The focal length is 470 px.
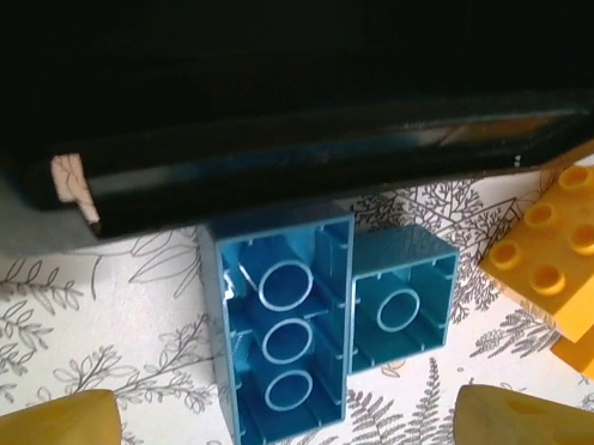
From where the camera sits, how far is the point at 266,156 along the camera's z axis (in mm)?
69

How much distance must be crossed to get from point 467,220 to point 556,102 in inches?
2.79

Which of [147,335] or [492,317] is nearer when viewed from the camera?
[147,335]

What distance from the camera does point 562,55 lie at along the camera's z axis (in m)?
0.094

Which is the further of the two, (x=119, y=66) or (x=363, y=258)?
(x=363, y=258)

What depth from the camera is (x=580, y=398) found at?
228 millimetres

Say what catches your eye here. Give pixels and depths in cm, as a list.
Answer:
- orange brick (580, 243): 13.8 cm

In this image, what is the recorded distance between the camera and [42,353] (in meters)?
0.112

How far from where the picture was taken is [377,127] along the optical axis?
73mm

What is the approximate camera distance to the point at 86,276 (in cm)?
11.0

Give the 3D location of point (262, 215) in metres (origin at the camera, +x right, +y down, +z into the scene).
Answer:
(-0.007, -0.001, 0.100)

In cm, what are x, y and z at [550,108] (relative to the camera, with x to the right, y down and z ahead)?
(4.4, -2.0, 8.3)

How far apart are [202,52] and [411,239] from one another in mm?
71

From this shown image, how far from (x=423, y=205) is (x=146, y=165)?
98 millimetres

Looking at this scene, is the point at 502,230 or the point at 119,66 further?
the point at 502,230

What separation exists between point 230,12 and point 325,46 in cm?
2.3

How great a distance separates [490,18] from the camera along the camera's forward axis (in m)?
0.109

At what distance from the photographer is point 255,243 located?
0.362ft
